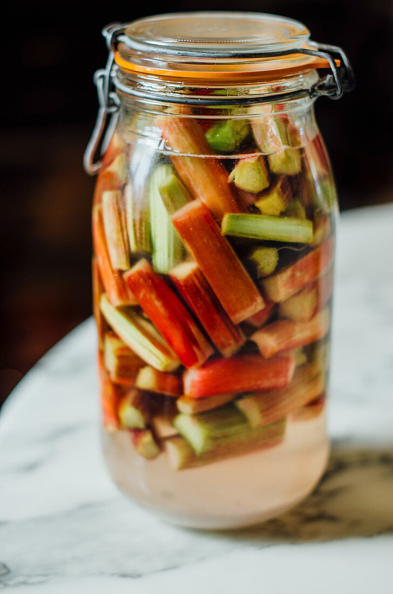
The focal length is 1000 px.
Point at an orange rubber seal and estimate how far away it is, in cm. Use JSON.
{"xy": [234, 71], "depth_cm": 45.0}
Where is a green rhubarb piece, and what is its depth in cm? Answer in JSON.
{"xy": [219, 431], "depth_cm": 48.9}
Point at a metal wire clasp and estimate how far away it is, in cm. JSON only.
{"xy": [104, 104], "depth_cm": 51.5}
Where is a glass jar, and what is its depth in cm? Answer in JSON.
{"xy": [213, 262], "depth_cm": 47.0}
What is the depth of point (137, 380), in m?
0.501
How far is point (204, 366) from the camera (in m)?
0.481
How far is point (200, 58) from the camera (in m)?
0.450
